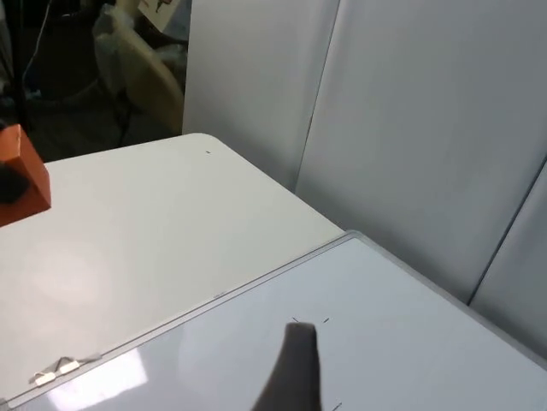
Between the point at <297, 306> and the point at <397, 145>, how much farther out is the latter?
11.3 centimeters

